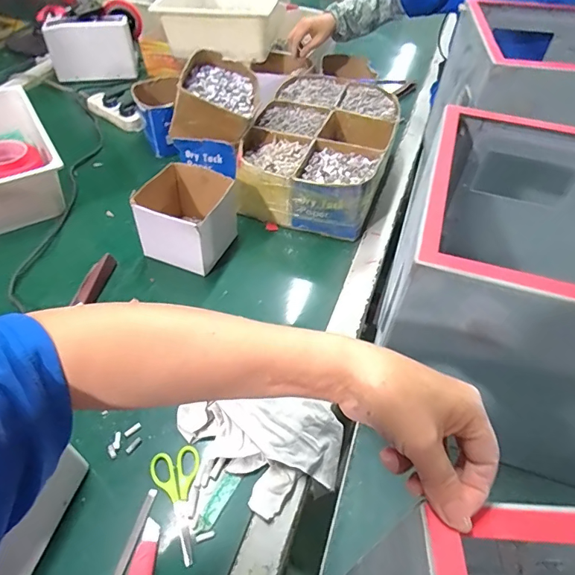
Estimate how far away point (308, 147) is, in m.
0.868
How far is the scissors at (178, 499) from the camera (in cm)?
52.7
